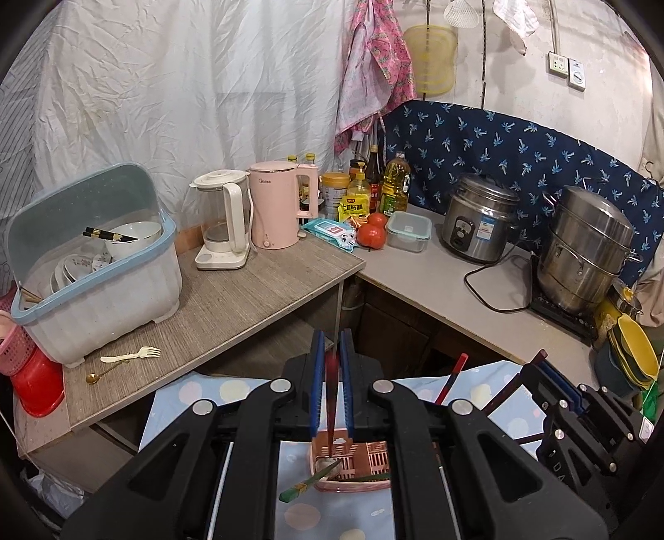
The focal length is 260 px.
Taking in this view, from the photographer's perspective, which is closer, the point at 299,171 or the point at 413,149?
the point at 299,171

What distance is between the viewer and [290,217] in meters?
0.691

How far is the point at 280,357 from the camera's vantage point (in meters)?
0.806

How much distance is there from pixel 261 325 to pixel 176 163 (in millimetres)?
485

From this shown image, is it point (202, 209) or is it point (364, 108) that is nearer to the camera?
point (202, 209)

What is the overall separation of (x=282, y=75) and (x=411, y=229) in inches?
26.62

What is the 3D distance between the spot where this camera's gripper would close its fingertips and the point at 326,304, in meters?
0.696

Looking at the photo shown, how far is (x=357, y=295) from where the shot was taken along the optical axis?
887 mm

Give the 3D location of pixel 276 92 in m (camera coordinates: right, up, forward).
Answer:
(-0.185, 0.580, 0.676)

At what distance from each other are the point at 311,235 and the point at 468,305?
1.655 ft

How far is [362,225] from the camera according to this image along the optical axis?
79.6 centimetres

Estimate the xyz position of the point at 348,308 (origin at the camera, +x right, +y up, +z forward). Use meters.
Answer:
(0.057, -0.139, 0.919)

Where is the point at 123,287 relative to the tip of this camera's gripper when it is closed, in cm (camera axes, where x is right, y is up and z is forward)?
(-35.8, 0.5, 19.6)

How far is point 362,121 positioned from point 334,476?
1157 mm

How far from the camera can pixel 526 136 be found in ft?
2.125

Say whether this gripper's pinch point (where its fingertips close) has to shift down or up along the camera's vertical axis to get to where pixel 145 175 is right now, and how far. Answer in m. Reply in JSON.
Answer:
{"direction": "up", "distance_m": 0.222}

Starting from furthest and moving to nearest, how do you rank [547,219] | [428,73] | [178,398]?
[428,73] > [547,219] > [178,398]

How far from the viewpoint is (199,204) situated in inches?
25.92

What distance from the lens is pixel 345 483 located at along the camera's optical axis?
0.595ft

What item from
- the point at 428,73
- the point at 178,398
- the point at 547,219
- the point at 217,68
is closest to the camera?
the point at 178,398

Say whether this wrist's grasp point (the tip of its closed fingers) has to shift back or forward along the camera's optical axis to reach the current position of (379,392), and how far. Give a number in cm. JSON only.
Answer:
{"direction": "back", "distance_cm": 5.8}

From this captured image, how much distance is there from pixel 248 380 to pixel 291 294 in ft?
0.698

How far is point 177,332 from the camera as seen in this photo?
0.428 meters

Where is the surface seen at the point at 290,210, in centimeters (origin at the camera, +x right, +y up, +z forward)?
(-11.5, 16.1, 68.2)

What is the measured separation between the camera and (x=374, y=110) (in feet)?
3.066

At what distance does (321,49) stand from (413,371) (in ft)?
4.108
